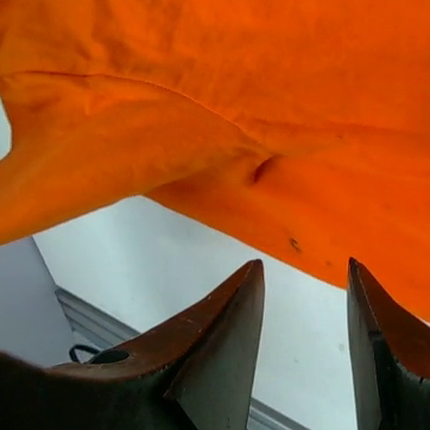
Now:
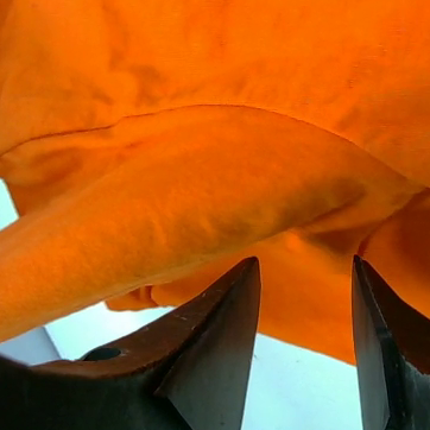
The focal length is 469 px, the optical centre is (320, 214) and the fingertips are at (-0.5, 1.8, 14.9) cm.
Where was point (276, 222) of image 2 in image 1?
[203, 165]
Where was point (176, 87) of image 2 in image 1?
[136, 62]
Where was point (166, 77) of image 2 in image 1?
[131, 53]
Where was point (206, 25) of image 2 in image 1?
[161, 27]
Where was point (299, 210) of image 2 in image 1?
[217, 158]
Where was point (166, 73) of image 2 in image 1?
[131, 50]
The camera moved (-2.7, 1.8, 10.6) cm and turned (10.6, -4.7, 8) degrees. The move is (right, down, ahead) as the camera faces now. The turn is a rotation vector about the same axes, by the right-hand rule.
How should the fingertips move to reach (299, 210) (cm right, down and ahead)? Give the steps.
Match in image 1: (217, 158)
Lens distortion: too large to triangulate
Depth by eye ≈ 14.9 cm
Right of the camera = (x - centre x) × depth / focal length = (299 - 320) × 14.9 / 469 = -0.7 cm
Down from the camera = (y - centre y) × depth / focal length = (210 - 214) × 14.9 / 469 = -0.1 cm
From the fingertips = (right, down, depth) - fingertips = (-0.7, -0.1, 14.9) - (-0.5, 1.8, 14.9) = (-0.2, -1.9, 0.0) cm
Between the fingers? no
